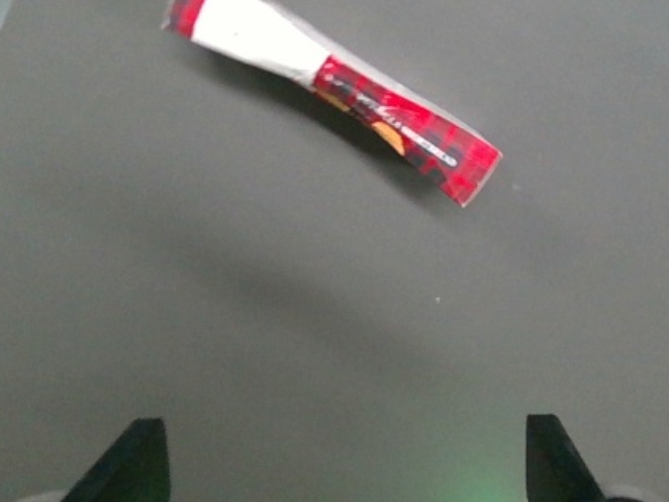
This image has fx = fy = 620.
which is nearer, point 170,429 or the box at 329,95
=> The box at 329,95 is closer to the camera.
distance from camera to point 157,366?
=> I'd say 55.4 cm.
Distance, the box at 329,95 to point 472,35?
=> Roughly 14.2 cm in a straight line.
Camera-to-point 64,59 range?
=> Approximately 46.8 cm.
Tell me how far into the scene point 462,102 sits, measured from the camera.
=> The depth is 45.2 cm.
